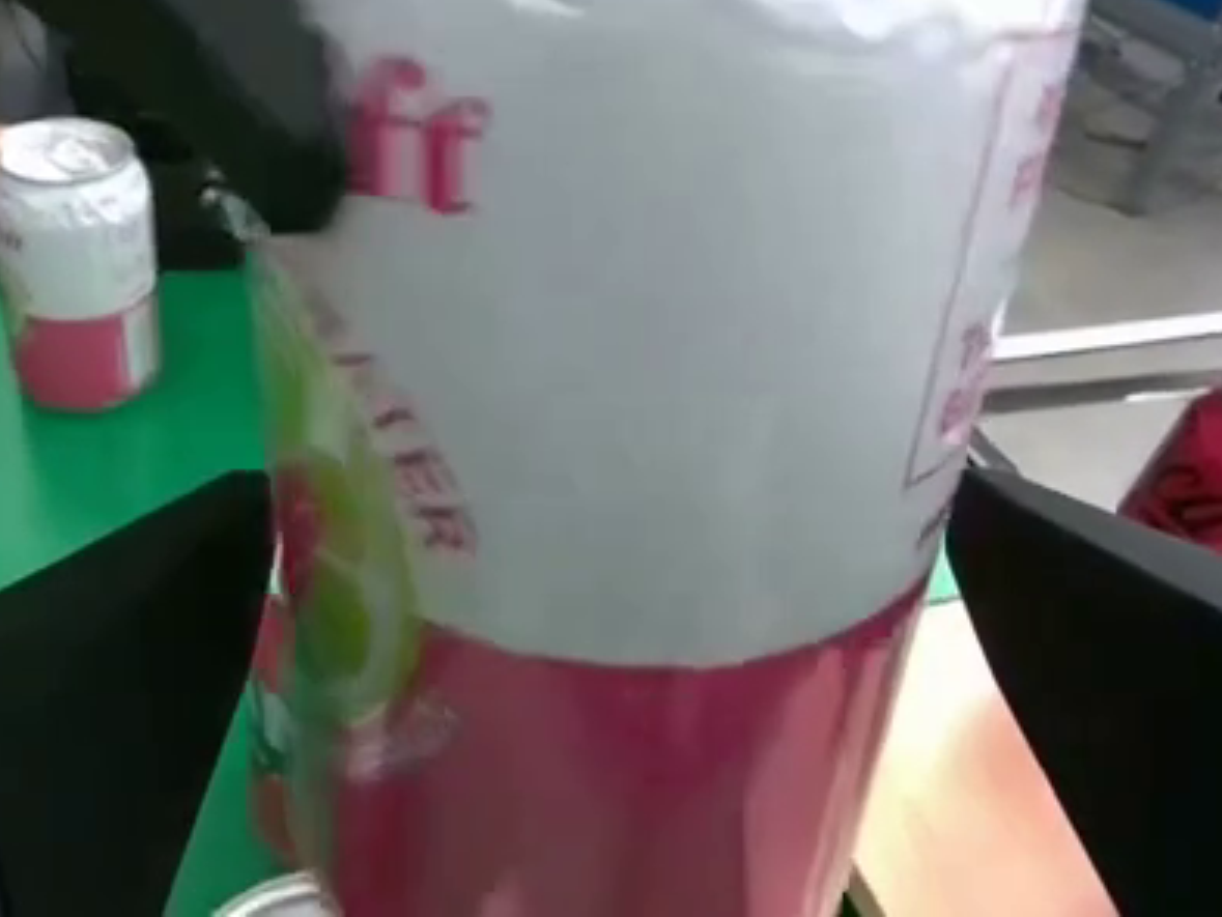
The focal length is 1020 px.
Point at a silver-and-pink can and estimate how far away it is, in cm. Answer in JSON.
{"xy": [69, 231], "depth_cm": 40.8}
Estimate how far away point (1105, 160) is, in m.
3.066
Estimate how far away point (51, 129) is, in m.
0.433
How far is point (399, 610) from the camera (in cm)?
7.9
